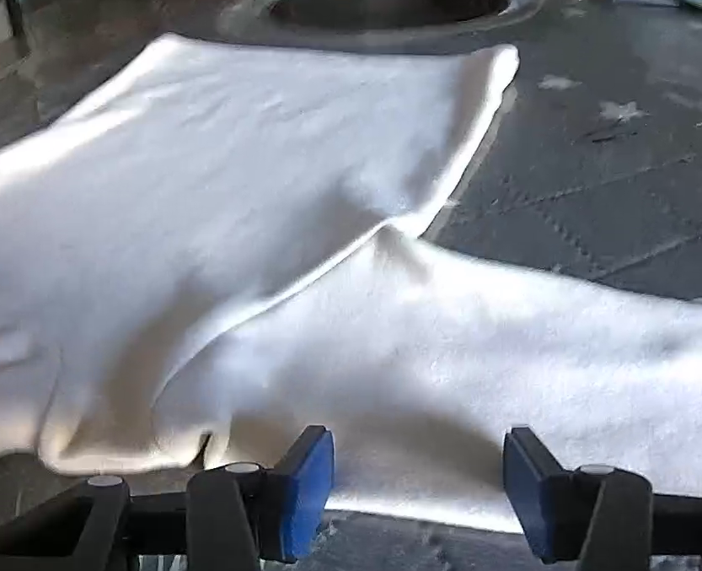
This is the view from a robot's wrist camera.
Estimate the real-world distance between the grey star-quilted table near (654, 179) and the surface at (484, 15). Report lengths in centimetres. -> 29 centimetres.
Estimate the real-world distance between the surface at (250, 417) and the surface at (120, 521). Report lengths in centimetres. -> 10 centimetres.
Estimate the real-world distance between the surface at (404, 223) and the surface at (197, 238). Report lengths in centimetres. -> 9 centimetres.
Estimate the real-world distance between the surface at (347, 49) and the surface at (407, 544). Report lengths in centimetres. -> 38 centimetres.
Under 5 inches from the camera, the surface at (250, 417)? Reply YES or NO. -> NO.
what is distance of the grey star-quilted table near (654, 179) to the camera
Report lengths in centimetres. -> 27 centimetres.
